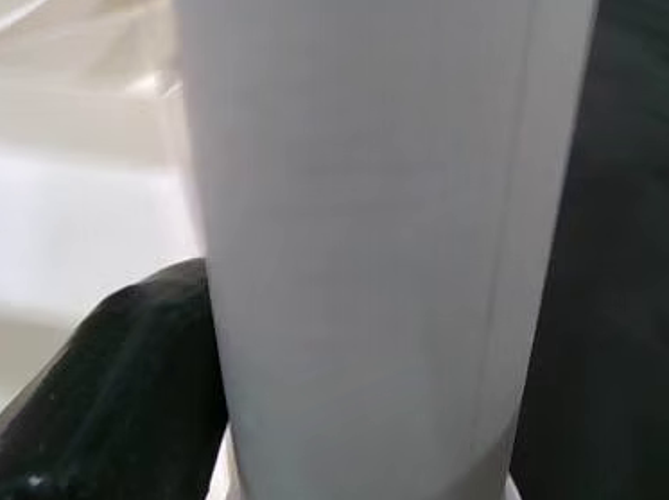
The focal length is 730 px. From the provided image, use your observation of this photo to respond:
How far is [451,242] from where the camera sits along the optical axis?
63 mm

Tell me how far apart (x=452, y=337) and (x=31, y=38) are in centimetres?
30.0

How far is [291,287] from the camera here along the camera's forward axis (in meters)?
0.066

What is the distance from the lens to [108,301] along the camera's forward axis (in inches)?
3.05

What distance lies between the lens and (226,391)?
0.262ft

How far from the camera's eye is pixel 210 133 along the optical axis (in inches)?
2.50

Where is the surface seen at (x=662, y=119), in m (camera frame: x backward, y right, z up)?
(-0.259, 0.123, 0.049)

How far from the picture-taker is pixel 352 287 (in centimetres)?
6.5

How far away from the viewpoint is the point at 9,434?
6.4 centimetres

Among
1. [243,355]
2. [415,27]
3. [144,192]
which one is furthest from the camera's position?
[144,192]

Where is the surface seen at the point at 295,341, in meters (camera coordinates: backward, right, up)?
(-0.070, -0.004, -0.008)

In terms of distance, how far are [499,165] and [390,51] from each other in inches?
0.57

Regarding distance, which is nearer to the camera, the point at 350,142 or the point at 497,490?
the point at 350,142

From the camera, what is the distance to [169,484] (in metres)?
0.068

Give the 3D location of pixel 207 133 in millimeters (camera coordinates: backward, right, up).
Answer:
(-64, -11, 10)

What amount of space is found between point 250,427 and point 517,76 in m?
0.046

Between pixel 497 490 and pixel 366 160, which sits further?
pixel 497 490

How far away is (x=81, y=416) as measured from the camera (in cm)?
6.4

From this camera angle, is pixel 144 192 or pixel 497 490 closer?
pixel 497 490

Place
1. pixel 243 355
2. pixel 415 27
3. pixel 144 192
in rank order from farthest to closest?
pixel 144 192 → pixel 243 355 → pixel 415 27

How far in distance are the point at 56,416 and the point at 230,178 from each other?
25mm
